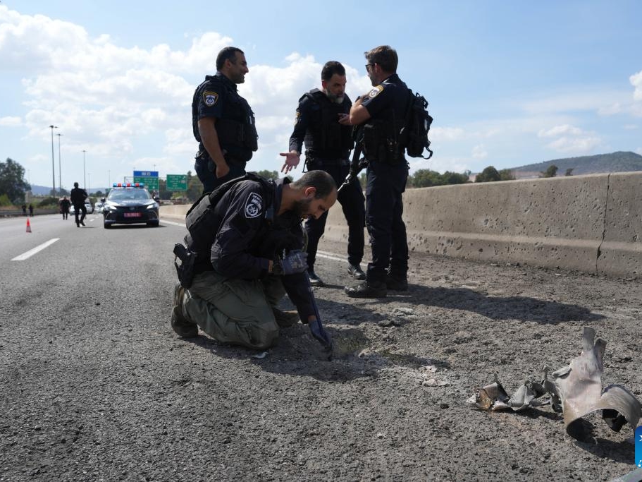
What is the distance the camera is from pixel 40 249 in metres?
9.02

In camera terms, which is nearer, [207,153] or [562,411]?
[562,411]

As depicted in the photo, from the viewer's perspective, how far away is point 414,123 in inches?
173

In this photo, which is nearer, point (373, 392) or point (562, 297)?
point (373, 392)

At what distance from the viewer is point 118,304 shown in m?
4.21

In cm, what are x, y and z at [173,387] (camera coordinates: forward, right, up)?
(239, -65, -64)

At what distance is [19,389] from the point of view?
236 cm

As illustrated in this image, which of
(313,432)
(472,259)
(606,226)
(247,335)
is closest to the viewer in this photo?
(313,432)

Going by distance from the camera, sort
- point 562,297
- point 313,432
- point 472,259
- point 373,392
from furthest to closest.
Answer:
point 472,259
point 562,297
point 373,392
point 313,432

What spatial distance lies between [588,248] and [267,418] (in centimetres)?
410

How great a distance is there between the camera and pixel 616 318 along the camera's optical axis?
133 inches

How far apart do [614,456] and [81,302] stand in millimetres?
3830

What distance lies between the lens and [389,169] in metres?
4.42

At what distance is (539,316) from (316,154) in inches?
97.7

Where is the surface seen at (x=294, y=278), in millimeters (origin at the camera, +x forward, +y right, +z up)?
(3071, -147, -211)

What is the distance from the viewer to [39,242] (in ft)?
35.6

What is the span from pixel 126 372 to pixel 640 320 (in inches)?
118

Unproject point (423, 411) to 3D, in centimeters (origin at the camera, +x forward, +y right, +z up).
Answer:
(213, 40, -67)

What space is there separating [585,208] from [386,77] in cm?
239

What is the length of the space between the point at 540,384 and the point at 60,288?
4.29 meters

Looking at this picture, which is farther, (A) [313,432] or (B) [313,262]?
(B) [313,262]

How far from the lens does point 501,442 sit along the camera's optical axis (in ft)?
6.11

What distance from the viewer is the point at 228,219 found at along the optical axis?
2939mm
